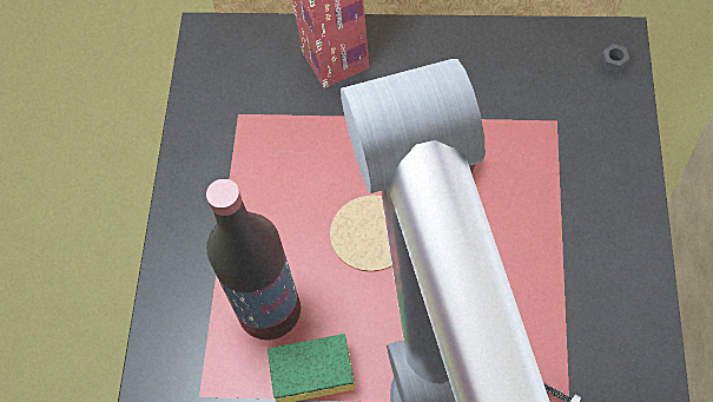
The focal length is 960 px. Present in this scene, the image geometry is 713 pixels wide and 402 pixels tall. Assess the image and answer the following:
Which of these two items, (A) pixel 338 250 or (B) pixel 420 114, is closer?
(B) pixel 420 114

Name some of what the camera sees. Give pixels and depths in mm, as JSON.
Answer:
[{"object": "nut", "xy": [612, 63], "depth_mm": 1278}, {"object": "box", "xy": [329, 11], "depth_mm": 1176}, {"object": "coaster", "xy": [362, 235], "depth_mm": 1198}, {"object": "sponge", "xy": [310, 369], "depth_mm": 1095}]

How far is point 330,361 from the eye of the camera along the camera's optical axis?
1.10 metres

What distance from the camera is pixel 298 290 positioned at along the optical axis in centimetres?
117.4

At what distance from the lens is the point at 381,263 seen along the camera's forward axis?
1179 millimetres

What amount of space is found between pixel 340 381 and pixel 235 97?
0.43 metres

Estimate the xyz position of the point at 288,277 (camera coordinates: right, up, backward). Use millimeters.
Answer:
(-74, -84, -1058)

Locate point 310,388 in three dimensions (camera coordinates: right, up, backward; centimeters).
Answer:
(-5.1, -21.0, -108.5)

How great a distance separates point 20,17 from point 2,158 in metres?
0.42

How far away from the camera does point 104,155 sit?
2.31 meters

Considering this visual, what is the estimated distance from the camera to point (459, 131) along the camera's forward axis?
66.7 centimetres

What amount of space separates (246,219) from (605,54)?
1.975 feet

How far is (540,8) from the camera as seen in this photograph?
1.58 m

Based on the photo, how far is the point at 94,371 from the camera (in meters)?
2.06

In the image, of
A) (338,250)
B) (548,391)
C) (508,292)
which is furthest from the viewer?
(338,250)

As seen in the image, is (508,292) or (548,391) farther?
(548,391)

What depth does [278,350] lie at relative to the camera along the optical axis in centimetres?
110.8

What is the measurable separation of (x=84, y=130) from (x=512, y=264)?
1464 millimetres
